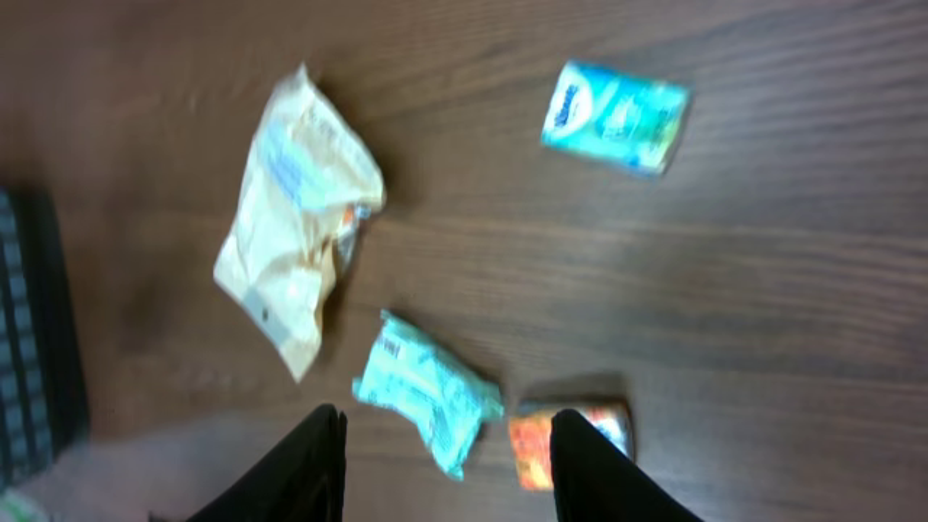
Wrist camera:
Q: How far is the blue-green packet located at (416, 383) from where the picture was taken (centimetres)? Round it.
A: 35 cm
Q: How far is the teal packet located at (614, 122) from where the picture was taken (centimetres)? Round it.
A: 27 cm
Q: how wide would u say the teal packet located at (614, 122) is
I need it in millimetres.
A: 48 mm
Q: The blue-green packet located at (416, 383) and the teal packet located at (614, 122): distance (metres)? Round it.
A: 0.23 m
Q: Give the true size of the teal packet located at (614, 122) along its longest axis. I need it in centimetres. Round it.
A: 7 cm
